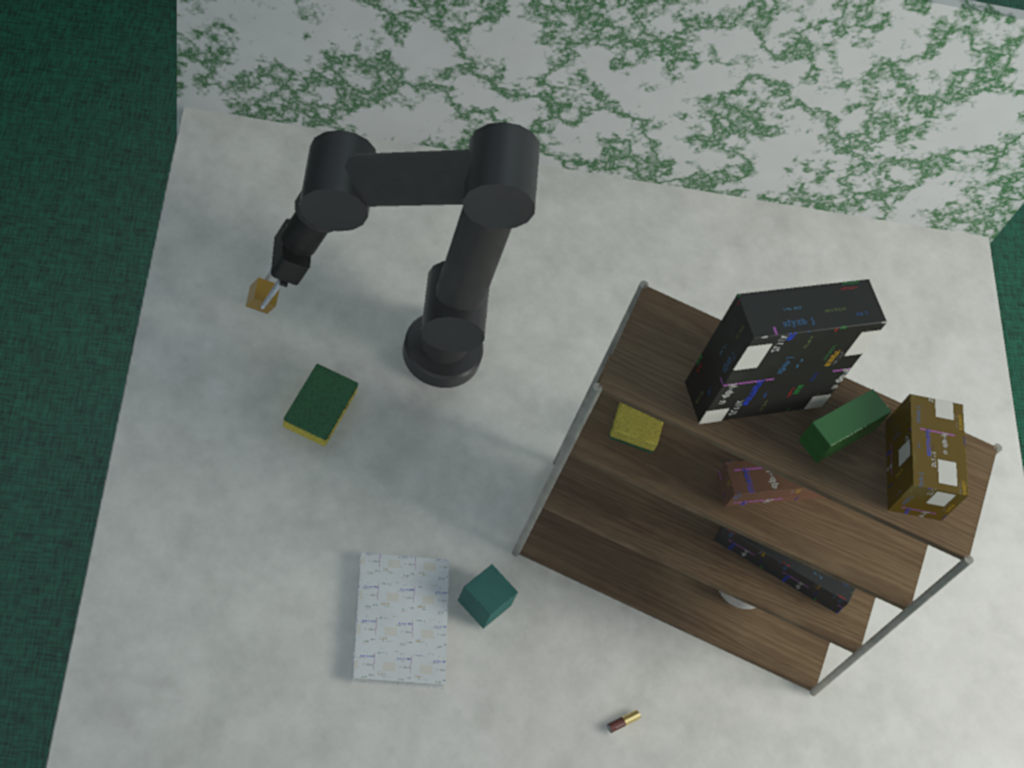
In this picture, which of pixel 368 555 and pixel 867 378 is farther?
pixel 867 378

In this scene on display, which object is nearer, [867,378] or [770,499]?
[770,499]

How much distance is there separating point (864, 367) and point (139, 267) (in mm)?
1669

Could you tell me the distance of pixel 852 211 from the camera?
2.664 metres

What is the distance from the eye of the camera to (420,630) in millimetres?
2101

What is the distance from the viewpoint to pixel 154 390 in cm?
222.6

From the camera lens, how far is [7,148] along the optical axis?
340.5cm

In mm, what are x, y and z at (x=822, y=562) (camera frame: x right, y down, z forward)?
(403, 232, 1910)

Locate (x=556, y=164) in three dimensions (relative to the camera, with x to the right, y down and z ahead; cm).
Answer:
(7.8, -38.6, 258.8)

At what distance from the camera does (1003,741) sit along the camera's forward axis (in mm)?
2212

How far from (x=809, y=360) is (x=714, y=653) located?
65.6 centimetres

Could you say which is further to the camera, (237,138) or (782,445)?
(237,138)

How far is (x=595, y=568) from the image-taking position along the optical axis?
221.2 cm

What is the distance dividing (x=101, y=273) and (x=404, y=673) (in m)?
1.586

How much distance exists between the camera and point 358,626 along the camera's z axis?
2.086 metres

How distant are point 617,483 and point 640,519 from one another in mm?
62

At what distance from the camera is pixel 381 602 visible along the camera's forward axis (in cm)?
211.0

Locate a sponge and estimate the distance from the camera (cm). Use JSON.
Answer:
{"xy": [320, 405], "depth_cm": 223.8}

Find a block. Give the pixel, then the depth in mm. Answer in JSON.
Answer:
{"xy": [260, 295], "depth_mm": 2224}
